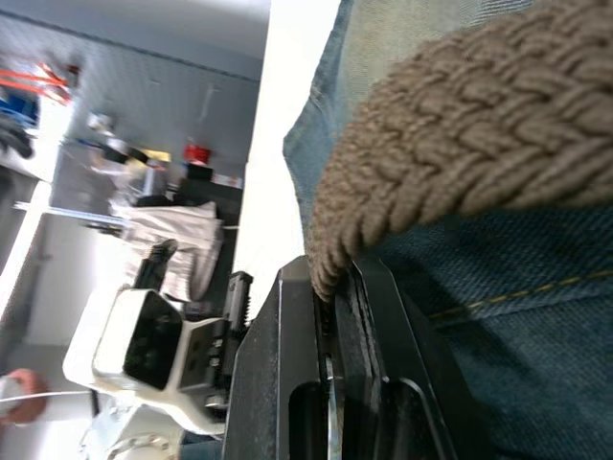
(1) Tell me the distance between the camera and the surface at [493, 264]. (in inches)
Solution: Maybe 3.5in.
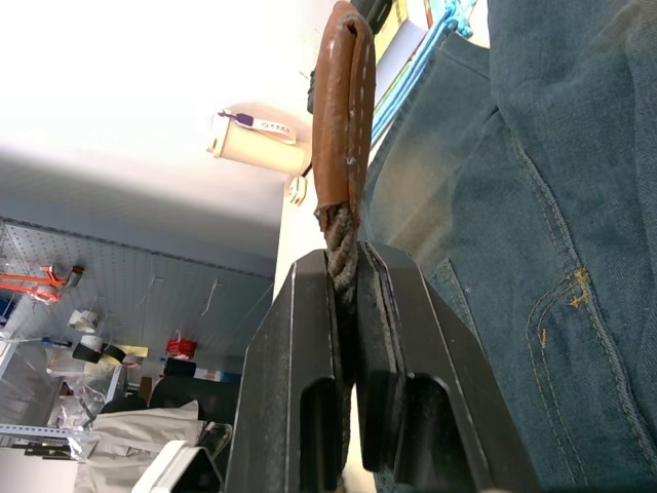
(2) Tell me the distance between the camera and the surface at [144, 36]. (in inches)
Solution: Maybe 25.5in.
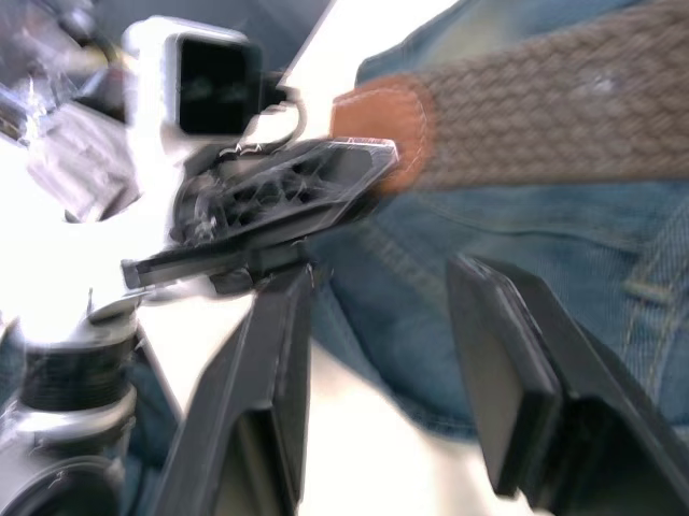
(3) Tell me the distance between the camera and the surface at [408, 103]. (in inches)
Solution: Maybe 4.6in.
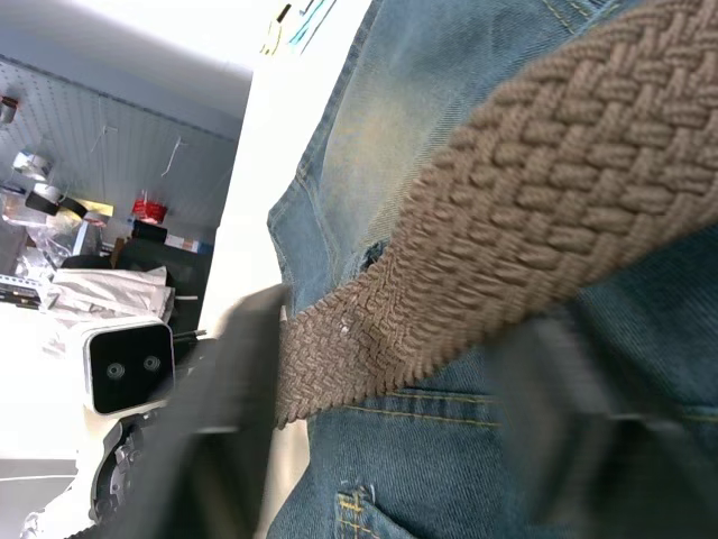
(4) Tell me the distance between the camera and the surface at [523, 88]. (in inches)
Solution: Maybe 2.6in.
